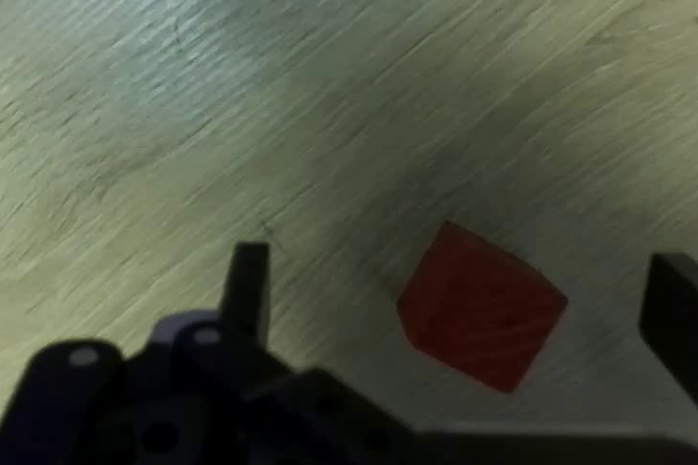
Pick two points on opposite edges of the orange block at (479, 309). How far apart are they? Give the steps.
Actual size ≈ 5.2 cm
Edge pixels: (414, 272), (543, 346)
Size in the image = √((543 - 414)² + (346 - 272)²) = 149 px
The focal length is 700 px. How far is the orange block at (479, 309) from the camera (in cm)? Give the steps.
Distance from the camera = focal length × actual size / size in the image = 700 × 5.2 / 149 = 24.4 cm
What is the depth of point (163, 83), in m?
0.253
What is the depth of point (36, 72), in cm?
25.1
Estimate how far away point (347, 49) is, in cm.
25.2
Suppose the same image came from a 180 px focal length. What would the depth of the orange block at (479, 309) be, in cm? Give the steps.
Distance from the camera = focal length × actual size / size in the image = 180 × 5.2 / 149 = 6.3 cm
